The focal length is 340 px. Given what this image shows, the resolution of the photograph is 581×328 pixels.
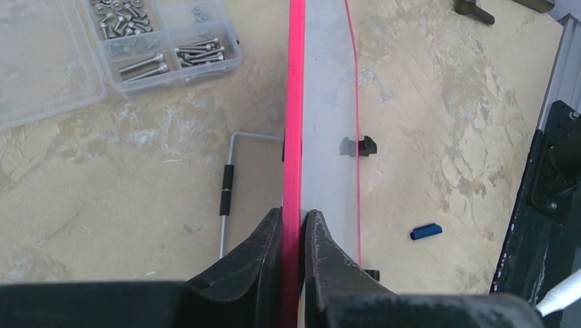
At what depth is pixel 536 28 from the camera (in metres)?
0.567

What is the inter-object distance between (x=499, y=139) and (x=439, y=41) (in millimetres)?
173

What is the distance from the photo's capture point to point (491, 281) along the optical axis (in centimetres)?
43.2

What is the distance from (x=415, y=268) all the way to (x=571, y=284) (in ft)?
0.923

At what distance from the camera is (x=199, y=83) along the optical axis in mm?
395

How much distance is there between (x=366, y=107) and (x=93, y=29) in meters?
0.322

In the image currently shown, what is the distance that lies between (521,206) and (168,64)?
1.647 ft

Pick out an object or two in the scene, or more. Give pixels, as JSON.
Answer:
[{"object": "clear screw box", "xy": [154, 31]}]

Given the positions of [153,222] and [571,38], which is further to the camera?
[571,38]

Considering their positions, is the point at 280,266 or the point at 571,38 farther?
the point at 571,38

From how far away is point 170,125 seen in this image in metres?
0.377

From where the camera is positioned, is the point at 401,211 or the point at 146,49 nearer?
the point at 146,49

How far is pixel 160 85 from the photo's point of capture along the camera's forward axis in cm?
36.7

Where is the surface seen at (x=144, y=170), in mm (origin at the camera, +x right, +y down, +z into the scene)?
(-148, 6, 360)

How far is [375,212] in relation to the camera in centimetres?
41.3

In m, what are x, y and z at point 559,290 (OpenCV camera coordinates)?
(0.118, 0.056, 0.142)

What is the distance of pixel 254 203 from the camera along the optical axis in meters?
0.380

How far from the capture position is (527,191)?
0.476m
